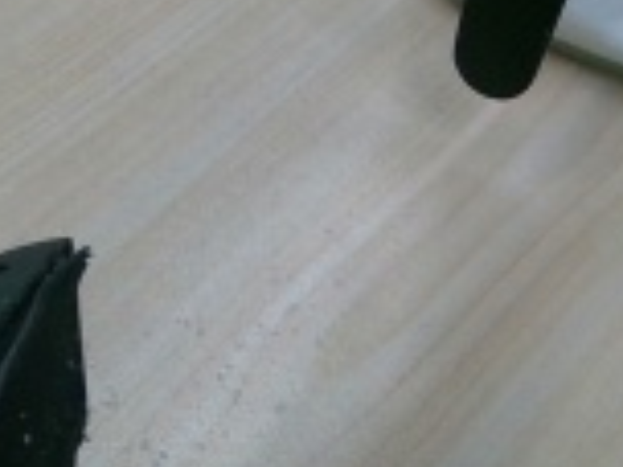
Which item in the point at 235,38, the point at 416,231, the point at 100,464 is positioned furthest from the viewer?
the point at 235,38

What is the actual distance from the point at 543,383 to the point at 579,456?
0.01 metres

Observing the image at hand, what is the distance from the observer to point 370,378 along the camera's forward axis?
14.8 centimetres

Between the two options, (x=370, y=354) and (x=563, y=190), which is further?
(x=563, y=190)

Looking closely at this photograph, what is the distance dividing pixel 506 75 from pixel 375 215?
35 mm

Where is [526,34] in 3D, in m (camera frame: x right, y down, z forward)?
(0.036, -0.033, 0.149)

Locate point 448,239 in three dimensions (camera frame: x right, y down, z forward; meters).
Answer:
(0.025, 0.001, 0.165)

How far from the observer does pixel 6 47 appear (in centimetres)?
19.0

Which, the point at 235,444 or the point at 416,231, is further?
the point at 416,231

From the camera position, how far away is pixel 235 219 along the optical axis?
166 millimetres

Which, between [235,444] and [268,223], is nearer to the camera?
[235,444]

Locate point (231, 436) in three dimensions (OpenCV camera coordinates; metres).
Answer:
(-0.013, 0.032, 0.142)

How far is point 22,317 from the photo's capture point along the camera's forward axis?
0.08 metres

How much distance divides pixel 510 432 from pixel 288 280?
1.79 inches

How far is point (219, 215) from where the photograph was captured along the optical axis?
0.17 meters

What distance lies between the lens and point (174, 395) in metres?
0.15

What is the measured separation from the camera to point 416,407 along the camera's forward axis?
14.6cm

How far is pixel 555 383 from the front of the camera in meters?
0.15

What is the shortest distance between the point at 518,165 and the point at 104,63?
88 mm

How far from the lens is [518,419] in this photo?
0.14 m

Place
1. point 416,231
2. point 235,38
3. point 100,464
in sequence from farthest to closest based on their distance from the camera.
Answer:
point 235,38, point 416,231, point 100,464

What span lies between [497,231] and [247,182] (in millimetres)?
48
